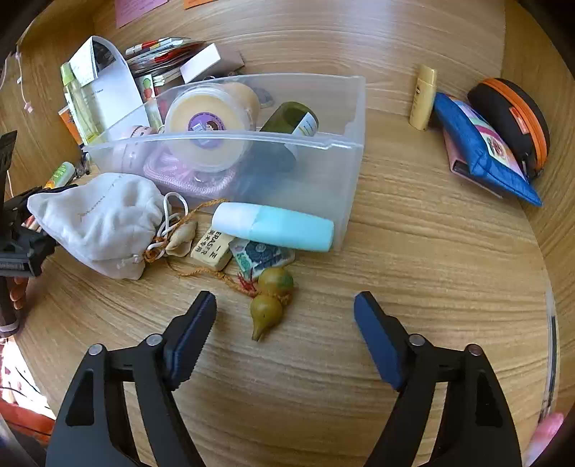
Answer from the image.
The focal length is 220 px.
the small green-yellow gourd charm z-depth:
11.0 cm
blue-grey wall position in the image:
not in the image
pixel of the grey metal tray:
can't see any grey metal tray
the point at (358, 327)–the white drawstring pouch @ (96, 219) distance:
17.0 cm
